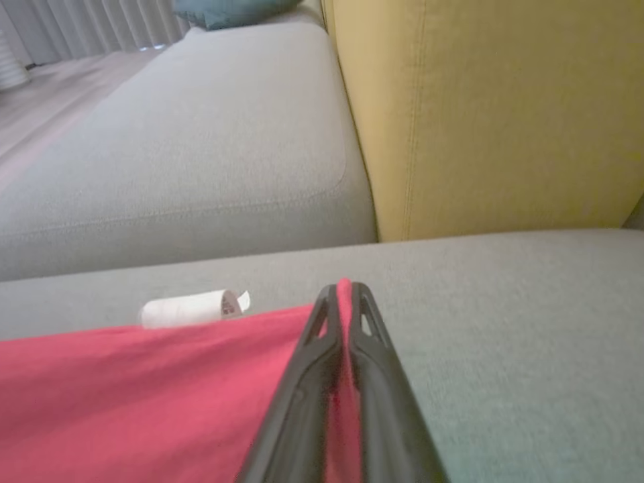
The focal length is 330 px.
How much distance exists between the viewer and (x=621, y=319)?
19.8cm

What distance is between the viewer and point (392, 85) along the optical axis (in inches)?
12.63

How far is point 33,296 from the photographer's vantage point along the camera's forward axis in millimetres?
285

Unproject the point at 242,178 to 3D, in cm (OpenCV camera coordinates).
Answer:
(-10.1, -8.0, 43.7)

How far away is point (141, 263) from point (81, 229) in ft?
0.277

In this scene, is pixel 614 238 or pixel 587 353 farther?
pixel 614 238

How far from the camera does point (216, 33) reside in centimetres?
117.4

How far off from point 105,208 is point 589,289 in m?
0.518

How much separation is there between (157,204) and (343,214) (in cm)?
23.5

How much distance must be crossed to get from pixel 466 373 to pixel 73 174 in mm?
548

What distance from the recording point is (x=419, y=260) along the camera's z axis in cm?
26.9

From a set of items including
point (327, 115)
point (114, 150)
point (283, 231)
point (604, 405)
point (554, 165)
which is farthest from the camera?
point (327, 115)

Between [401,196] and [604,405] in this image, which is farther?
[401,196]

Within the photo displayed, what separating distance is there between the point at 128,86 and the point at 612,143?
0.881m

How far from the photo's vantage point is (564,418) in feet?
0.503

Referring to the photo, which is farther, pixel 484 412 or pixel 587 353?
pixel 587 353

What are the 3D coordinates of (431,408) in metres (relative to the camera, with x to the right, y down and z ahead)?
(0.058, 0.088, 0.164)

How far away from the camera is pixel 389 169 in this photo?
38.1 centimetres

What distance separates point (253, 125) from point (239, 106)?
0.085 meters

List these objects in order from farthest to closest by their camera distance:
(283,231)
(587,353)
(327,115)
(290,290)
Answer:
(327,115) → (283,231) → (290,290) → (587,353)

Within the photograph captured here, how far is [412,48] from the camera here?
0.280 meters

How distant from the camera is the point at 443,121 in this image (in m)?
0.301

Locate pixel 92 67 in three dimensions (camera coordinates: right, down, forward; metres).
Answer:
(-1.838, -1.397, 2.804)
